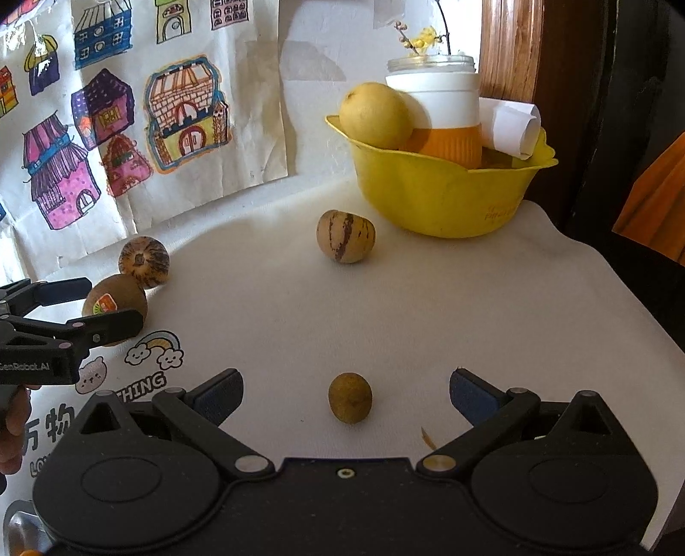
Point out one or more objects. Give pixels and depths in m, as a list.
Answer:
- kiwi (115, 301): 0.198 m
- small brown fruit (349, 397): 0.172 m
- striped pale fruit (346, 235): 0.248 m
- yellow bowl (436, 192): 0.230 m

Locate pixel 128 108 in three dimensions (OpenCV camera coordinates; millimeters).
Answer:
(-195, -167, 200)

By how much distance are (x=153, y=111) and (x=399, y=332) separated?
28.8 cm

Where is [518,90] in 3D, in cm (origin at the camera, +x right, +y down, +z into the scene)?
(19.2, -22.8, 26.3)

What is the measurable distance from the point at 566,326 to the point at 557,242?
0.116 meters

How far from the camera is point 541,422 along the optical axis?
0.242ft

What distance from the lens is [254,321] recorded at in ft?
0.782

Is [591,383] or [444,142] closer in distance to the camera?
[591,383]

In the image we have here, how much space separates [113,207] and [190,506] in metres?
0.310

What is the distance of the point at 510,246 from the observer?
11.16 inches

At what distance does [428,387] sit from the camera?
196mm

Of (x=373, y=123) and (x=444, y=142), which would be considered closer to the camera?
(x=373, y=123)

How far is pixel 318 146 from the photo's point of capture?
1.120 feet

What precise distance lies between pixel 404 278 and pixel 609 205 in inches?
19.25

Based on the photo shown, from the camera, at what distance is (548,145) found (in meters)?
0.325

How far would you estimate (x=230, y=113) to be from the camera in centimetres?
26.0

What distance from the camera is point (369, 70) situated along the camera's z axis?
0.985 feet

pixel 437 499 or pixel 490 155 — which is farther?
pixel 490 155
